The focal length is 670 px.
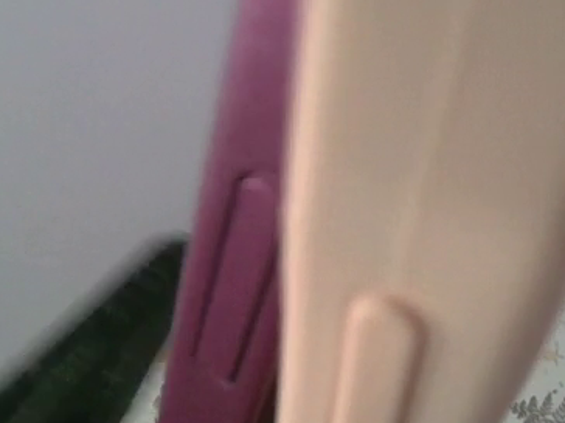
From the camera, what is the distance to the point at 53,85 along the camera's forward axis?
2.159 feet

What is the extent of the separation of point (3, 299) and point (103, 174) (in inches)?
6.60

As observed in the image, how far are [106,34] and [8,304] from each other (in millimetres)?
299

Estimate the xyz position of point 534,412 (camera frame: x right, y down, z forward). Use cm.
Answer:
(18.5, 14.8, 46.5)

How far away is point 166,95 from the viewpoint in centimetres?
69.4

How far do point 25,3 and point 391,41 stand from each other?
650 mm

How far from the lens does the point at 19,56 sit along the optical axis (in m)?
0.640

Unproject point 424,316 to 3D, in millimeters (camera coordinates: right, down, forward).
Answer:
(10, 7, 44)

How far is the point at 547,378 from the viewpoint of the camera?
0.480 meters

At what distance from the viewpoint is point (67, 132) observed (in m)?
0.680

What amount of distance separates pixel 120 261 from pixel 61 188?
0.104m

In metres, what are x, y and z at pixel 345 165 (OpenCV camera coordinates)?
(0.004, -0.003, 0.042)

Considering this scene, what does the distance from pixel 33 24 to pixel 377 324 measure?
65.1 centimetres

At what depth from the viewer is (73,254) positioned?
737mm

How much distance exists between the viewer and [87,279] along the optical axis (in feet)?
2.477

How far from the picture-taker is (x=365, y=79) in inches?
1.55

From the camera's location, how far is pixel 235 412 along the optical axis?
5.7 centimetres
